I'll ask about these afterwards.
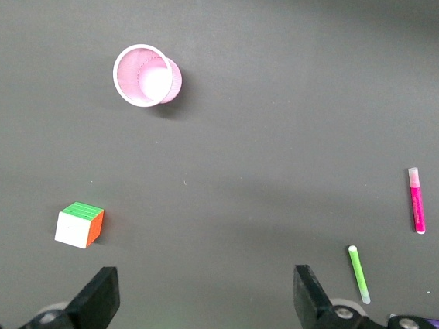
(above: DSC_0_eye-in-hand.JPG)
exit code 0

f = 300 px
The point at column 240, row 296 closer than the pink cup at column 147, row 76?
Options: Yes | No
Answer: No
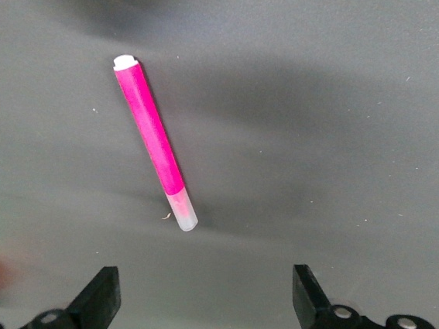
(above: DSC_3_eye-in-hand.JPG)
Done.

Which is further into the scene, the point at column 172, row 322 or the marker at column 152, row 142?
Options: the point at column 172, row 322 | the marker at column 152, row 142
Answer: the point at column 172, row 322
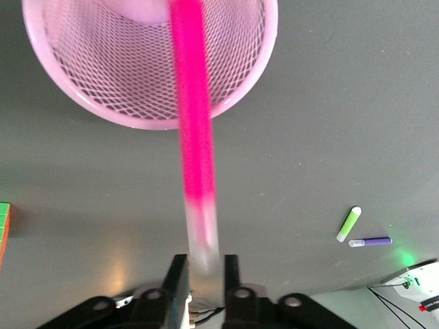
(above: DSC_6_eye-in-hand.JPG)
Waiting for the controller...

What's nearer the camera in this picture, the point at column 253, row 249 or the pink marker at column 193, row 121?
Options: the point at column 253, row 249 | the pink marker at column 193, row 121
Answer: the pink marker at column 193, row 121
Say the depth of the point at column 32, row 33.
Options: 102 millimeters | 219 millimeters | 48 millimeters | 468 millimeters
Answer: 102 millimeters
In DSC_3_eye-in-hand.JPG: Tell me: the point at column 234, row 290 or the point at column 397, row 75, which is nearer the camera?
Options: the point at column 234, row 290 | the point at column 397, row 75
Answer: the point at column 397, row 75
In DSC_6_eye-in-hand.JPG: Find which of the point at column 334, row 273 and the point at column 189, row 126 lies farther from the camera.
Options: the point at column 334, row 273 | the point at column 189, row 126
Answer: the point at column 334, row 273
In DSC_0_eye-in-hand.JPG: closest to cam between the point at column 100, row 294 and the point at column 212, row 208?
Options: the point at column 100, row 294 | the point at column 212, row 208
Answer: the point at column 100, row 294
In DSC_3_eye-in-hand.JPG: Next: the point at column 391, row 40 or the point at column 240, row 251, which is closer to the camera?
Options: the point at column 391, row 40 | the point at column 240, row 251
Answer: the point at column 391, row 40
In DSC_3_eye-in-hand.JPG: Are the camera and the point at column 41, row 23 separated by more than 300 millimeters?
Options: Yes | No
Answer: No
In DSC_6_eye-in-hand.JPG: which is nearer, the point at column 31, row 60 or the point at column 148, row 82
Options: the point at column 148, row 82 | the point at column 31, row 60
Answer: the point at column 148, row 82
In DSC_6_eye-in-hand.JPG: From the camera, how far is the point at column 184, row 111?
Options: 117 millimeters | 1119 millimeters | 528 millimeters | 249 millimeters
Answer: 117 millimeters
